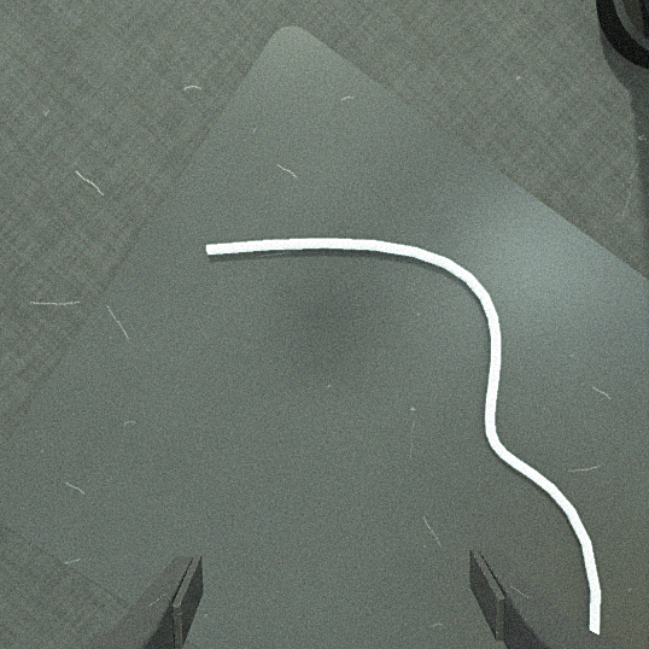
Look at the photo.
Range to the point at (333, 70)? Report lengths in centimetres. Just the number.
34.2
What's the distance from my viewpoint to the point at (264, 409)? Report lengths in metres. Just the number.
0.362
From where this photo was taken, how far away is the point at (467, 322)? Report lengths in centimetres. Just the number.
35.8
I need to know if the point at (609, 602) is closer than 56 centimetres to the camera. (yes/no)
yes
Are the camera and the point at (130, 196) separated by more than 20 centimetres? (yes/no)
yes
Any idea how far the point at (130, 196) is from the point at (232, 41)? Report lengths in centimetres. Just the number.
11.5
